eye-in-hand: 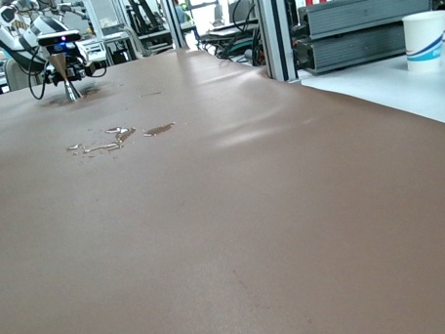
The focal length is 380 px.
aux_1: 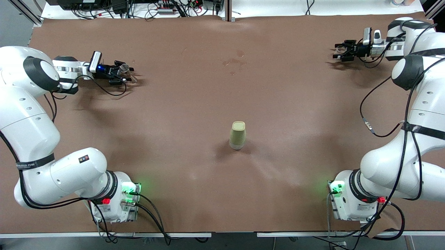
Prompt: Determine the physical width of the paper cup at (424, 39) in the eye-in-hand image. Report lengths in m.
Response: 0.058m.

